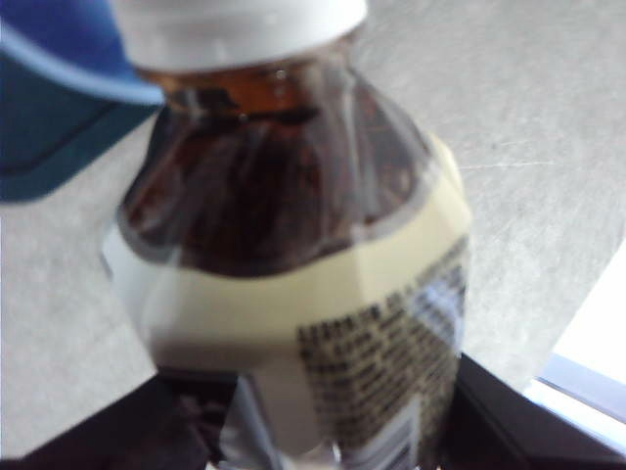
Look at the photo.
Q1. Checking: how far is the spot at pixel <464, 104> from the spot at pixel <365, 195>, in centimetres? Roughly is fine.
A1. approx. 34 centimetres

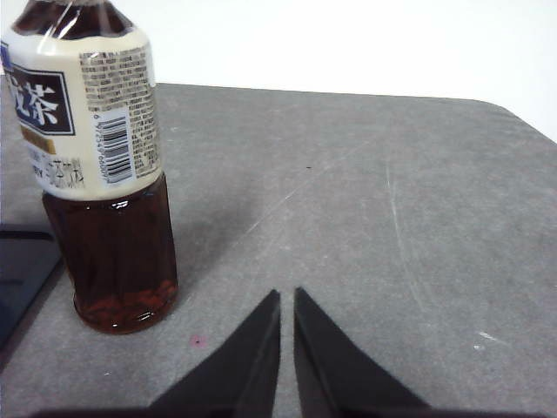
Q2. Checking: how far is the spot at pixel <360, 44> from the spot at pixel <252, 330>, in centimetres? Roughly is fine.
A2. approx. 64 centimetres

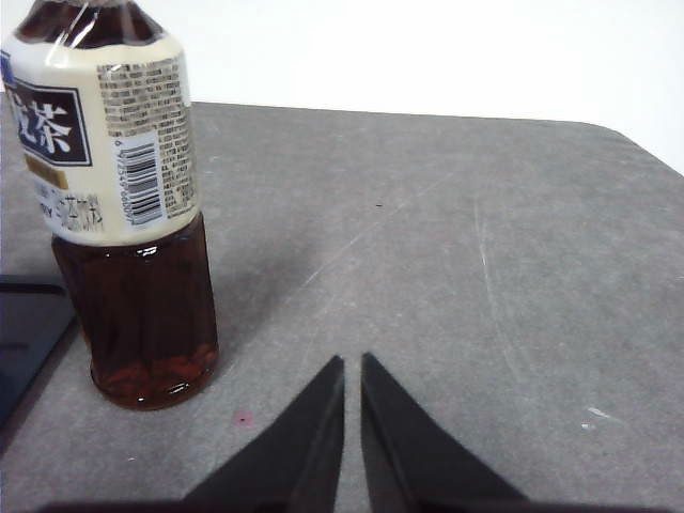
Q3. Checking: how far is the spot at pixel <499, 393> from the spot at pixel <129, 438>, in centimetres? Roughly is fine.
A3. approx. 20 centimetres

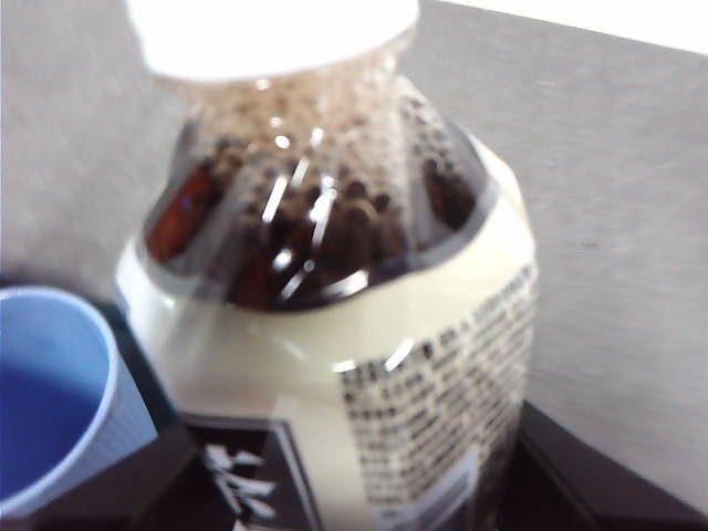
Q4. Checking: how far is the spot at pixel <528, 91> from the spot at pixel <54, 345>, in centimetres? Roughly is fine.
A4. approx. 43 centimetres

